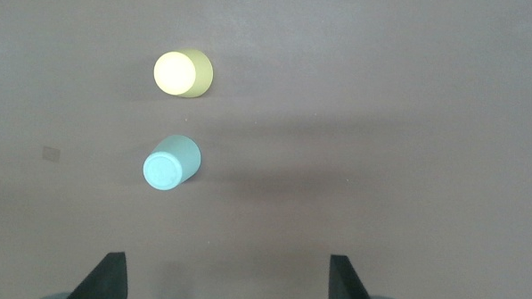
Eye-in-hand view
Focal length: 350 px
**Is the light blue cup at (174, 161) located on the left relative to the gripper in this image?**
yes

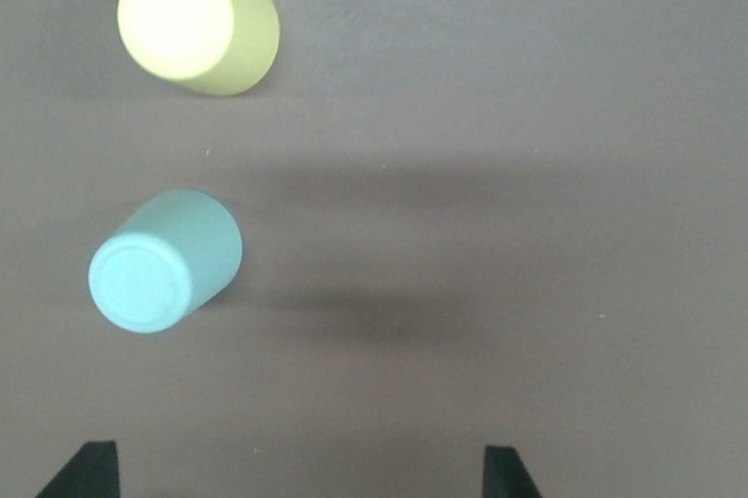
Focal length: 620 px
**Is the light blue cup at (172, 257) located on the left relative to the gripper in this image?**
yes

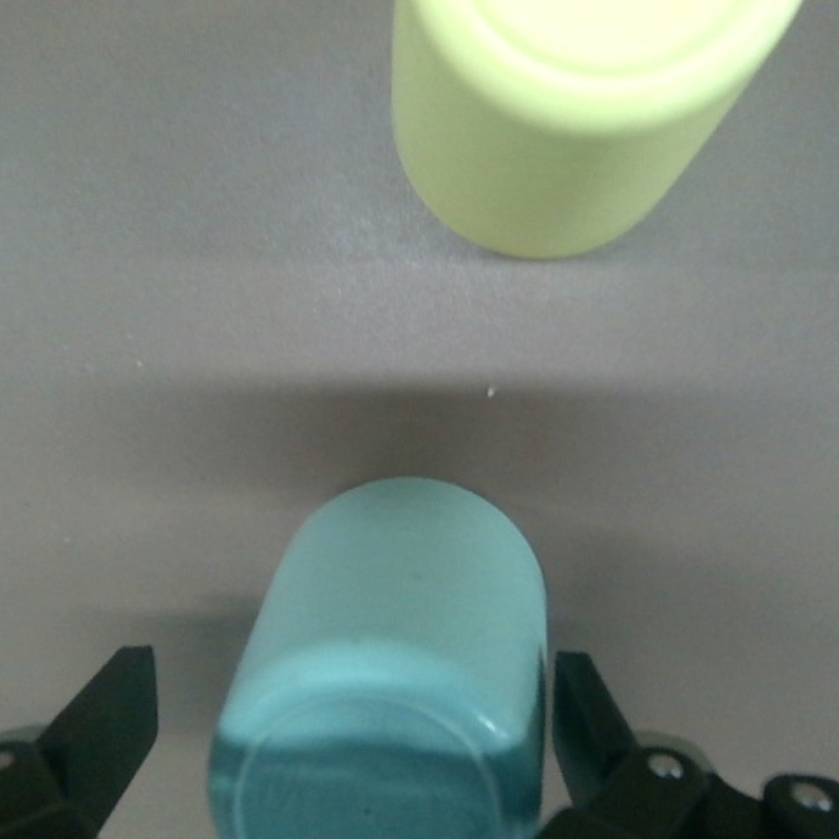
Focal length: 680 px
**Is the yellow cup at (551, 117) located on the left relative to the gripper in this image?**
no

